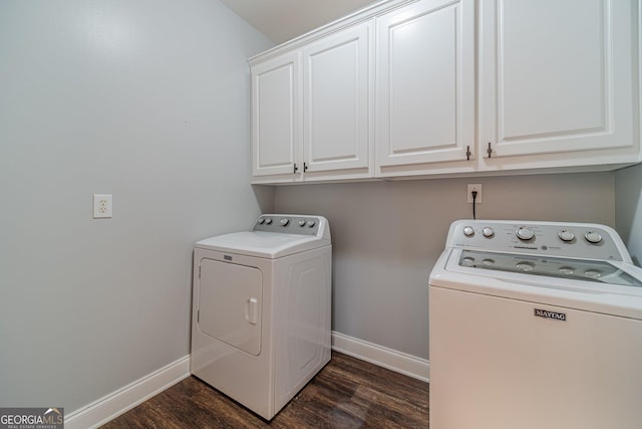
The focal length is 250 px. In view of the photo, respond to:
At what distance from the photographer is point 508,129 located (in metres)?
1.19

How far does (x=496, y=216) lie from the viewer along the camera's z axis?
1.49 meters

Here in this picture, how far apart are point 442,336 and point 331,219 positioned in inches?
51.0

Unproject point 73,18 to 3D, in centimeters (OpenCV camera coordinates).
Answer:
(-119, -94, 122)

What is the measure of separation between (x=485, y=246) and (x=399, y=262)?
0.60 metres

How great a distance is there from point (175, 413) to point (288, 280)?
3.09 ft

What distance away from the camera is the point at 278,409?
140 centimetres

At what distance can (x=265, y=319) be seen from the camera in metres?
1.37

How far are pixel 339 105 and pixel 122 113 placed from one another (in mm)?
1246

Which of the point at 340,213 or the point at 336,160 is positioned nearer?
the point at 336,160

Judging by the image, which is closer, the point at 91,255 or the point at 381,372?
the point at 91,255

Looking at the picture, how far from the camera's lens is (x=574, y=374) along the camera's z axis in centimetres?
74

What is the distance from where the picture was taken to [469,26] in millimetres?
1239

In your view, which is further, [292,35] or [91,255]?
[292,35]

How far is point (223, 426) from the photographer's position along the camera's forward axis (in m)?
1.32

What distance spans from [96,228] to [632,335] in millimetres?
2111

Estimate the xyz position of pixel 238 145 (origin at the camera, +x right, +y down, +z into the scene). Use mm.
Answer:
(-662, -554, 2025)

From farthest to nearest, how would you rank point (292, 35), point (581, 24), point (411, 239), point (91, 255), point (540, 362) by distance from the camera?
point (292, 35) > point (411, 239) > point (91, 255) > point (581, 24) > point (540, 362)

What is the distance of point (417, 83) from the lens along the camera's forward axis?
1385mm

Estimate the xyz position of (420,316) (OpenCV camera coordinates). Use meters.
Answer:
(0.68, 0.69, 1.72)

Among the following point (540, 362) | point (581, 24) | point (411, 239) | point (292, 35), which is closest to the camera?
point (540, 362)

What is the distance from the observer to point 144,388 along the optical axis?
1.49 metres

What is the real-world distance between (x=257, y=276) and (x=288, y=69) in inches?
58.1
